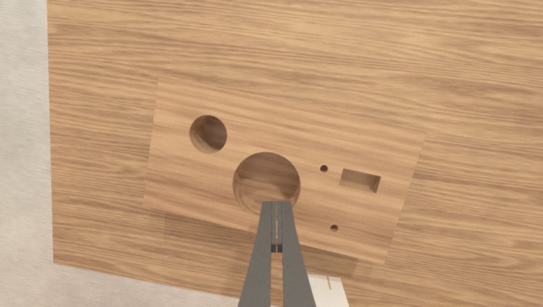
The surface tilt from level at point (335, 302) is 90°.
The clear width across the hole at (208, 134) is 2.6 cm.
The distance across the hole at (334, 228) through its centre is 0.5 cm.
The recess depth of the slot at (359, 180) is 0.9 cm.
